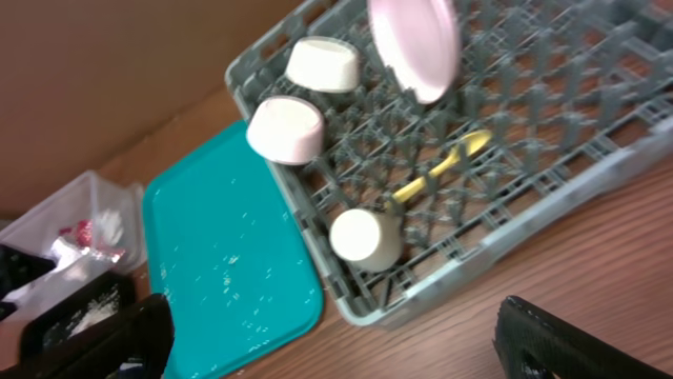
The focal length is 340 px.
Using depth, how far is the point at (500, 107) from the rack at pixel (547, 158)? 0.095 m
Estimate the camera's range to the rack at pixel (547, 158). 0.432 m
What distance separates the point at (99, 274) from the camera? 0.688 m
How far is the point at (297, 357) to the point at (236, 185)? 0.313 m
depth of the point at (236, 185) 0.631 m
